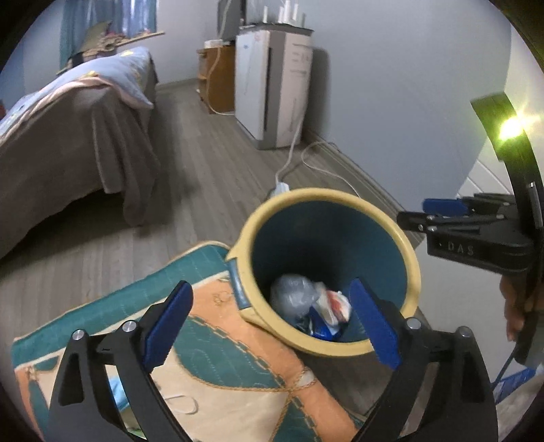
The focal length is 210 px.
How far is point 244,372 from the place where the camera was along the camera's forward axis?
0.575 feet

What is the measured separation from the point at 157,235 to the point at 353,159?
773 millimetres

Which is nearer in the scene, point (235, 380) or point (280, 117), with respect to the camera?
point (235, 380)

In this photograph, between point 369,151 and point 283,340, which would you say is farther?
point 369,151

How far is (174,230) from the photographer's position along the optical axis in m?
0.591

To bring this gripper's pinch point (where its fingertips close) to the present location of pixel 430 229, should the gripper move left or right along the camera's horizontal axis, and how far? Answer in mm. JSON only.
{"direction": "right", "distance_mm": 114}

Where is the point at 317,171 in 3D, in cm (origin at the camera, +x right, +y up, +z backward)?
(19.0, 22.5, -85.2)

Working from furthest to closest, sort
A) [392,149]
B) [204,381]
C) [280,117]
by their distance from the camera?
[280,117], [392,149], [204,381]

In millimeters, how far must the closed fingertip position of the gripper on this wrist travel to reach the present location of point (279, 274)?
293

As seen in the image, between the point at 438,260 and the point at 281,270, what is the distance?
0.381m

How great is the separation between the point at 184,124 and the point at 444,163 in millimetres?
1360

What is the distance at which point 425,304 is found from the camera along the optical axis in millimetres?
432

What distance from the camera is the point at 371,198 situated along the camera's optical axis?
737 millimetres

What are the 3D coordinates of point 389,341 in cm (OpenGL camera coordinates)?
(4.6, -4.6, -6.4)

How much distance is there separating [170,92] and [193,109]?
100.5 cm

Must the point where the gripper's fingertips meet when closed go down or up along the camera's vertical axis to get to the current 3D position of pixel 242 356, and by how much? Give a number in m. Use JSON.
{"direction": "down", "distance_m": 0.104}

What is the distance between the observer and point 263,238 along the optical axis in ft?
0.987

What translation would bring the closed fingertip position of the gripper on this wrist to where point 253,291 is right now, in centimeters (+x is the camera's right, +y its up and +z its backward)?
(-2.0, -3.6, -8.1)

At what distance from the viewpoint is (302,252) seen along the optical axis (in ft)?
1.331

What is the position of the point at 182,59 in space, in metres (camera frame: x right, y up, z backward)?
(-1.208, 2.218, -1.958)

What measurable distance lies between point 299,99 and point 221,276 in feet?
2.816

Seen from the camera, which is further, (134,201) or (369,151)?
(369,151)

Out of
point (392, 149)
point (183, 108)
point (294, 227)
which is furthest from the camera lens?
point (183, 108)

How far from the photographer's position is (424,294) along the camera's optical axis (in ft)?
1.413

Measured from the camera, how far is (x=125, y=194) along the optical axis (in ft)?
1.716

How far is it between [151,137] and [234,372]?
1287 millimetres

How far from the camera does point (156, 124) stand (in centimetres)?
117.4
